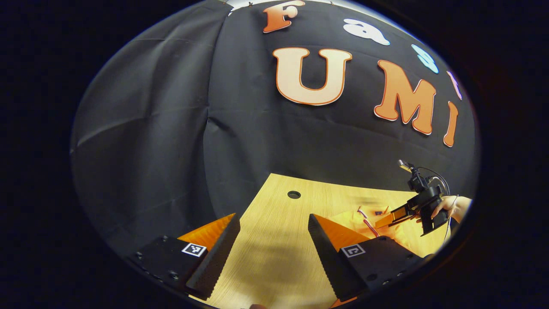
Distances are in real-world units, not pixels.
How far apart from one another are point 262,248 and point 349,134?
56.1cm

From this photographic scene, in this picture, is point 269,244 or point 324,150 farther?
point 324,150

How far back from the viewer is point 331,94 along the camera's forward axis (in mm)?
451

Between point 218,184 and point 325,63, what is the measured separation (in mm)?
797

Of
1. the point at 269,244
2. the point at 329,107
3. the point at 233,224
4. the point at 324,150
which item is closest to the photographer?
the point at 233,224

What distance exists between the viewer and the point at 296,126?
0.571 meters

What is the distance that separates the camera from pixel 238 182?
0.666 meters

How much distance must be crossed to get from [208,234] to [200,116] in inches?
21.67

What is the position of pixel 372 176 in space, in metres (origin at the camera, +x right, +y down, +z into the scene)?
(0.491, 0.101, 0.559)

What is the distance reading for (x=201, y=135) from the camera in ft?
1.740

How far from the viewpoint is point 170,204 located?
0.419 meters

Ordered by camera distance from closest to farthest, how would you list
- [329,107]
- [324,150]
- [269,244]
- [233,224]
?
[233,224] < [269,244] < [329,107] < [324,150]

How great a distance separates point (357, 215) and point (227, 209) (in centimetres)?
65.7

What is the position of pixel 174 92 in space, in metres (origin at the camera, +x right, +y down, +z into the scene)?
(-0.362, -0.269, 0.339)

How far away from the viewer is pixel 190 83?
1.258ft

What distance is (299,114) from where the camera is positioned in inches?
21.39

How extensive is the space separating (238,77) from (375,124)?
24.79 inches

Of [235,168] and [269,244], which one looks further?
[235,168]

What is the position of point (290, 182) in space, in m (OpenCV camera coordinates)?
(0.074, 0.129, 0.645)

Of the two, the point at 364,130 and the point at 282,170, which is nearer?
the point at 364,130

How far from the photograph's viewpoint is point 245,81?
0.495 metres

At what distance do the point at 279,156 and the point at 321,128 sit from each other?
0.244m

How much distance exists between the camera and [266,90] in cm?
53.3
